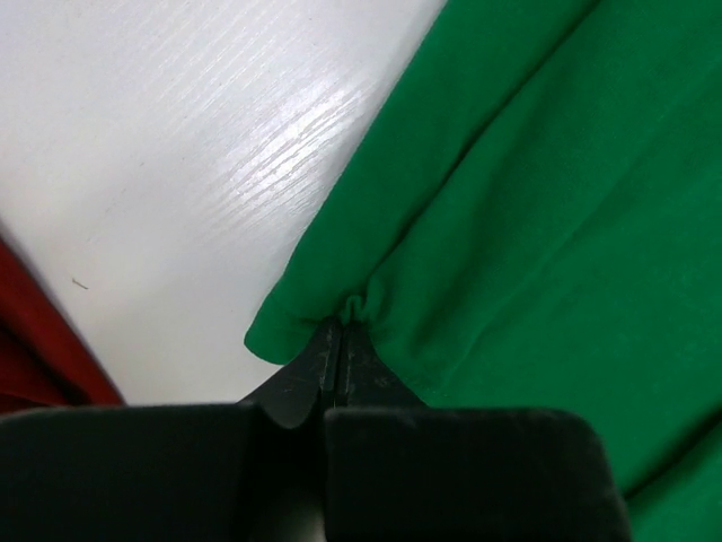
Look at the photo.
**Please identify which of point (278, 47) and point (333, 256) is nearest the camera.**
point (278, 47)

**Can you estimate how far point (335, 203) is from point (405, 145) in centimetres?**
2.8 cm

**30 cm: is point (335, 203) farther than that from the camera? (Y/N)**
N

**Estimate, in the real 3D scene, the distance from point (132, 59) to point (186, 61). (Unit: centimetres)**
1.6 cm

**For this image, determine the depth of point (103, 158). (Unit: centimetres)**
14.1 cm

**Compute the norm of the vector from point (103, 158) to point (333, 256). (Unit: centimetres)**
8.1 cm

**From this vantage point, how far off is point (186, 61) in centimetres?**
12.8 cm

